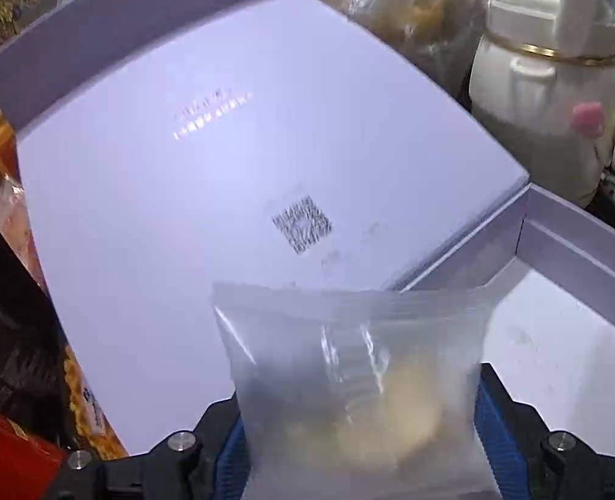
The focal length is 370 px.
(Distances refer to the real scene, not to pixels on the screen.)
The distance separating point (218,223) and point (585,348) is roughly 189 millimetres.
Seen from the camera, point (218,223) lies further off than point (414,320) by about 50 millimetres.
Between point (153,383) and point (585,348), the one that lies farther from the camera is point (585,348).
Point (174,351) sits 132 millimetres from the camera.
Comparing point (575,147) and point (442,448), the more distant object is point (575,147).
The direct distance between point (153,383) and point (442,448) works out to 104 millimetres.
Point (414,320) and point (575,147) sit about 139 millimetres from each other.
